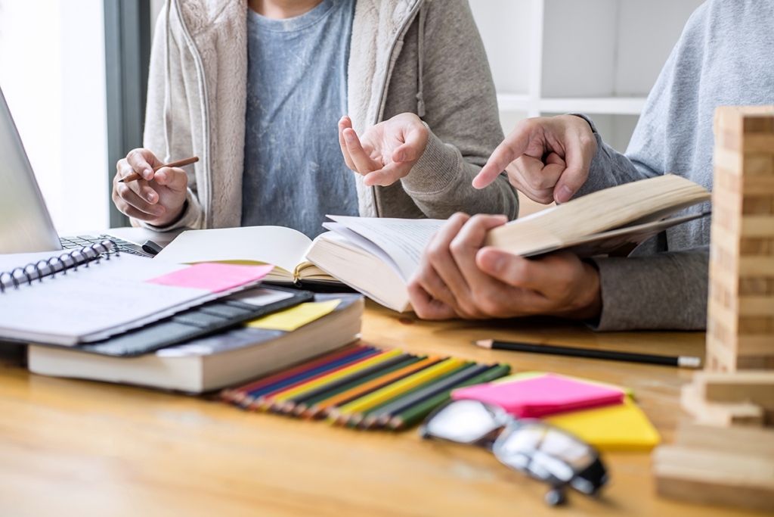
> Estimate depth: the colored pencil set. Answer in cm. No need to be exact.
57 centimeters
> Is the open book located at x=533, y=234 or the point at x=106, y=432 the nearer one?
the point at x=106, y=432
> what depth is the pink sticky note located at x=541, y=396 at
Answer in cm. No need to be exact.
54 centimeters
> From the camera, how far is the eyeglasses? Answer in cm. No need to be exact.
48 centimeters
